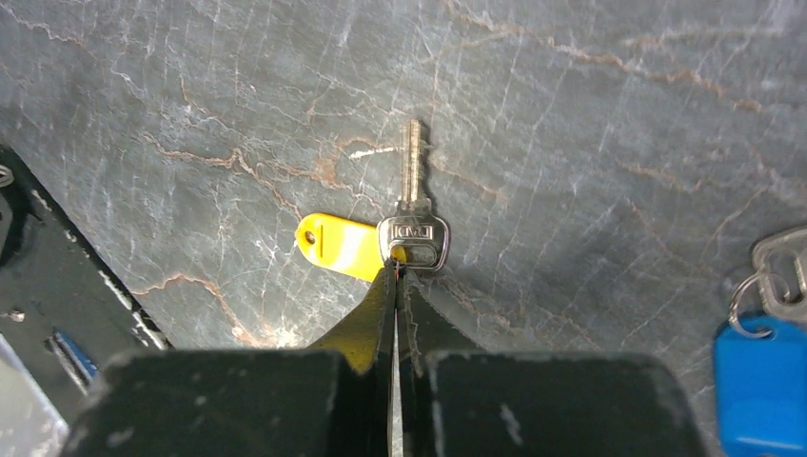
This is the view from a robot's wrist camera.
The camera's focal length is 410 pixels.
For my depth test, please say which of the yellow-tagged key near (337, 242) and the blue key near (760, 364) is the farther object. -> the yellow-tagged key
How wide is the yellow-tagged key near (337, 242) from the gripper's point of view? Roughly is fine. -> approx. 2 centimeters
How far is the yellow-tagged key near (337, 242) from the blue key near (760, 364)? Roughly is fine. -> approx. 14 centimeters
